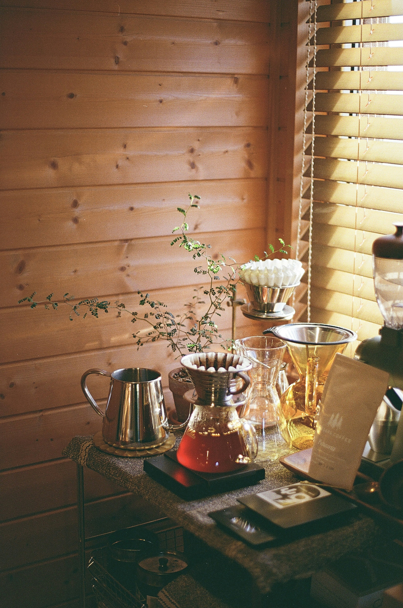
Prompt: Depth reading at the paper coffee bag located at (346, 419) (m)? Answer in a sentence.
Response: The range from the camera to the paper coffee bag located at (346, 419) is 1.39 m.

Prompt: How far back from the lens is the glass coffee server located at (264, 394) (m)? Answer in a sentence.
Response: The z-distance from the camera to the glass coffee server located at (264, 394) is 1.54 m.

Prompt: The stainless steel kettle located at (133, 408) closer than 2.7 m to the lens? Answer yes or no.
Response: Yes

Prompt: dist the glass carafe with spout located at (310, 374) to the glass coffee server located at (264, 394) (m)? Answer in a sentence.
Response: The distance separating the glass carafe with spout located at (310, 374) and the glass coffee server located at (264, 394) is roughly 0.08 m.

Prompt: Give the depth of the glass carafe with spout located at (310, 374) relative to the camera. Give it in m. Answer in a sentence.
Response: Seen from the camera, the glass carafe with spout located at (310, 374) lies at a depth of 1.53 m.

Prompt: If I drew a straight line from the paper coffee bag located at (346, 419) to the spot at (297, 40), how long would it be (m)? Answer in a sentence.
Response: The Euclidean distance from the paper coffee bag located at (346, 419) to the spot at (297, 40) measures 0.82 m.

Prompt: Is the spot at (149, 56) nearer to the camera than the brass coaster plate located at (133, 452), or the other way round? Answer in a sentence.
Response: In the comparison between the brass coaster plate located at (133, 452) and the spot at (149, 56), the closer to the camera is the brass coaster plate located at (133, 452).

